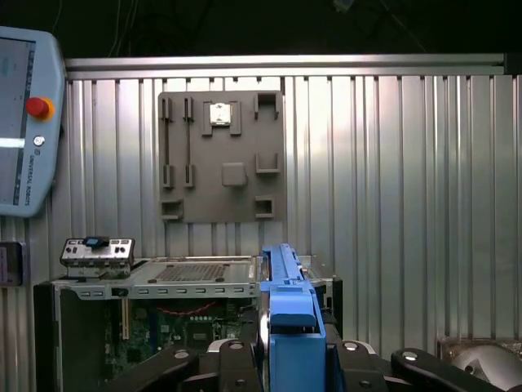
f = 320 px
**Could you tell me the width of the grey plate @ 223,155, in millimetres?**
Approximately 206mm

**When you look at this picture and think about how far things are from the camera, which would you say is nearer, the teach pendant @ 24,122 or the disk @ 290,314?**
The disk

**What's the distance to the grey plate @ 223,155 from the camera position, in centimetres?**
Approximately 53.5cm

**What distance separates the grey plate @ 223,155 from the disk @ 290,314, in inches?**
Approximately 17.2in

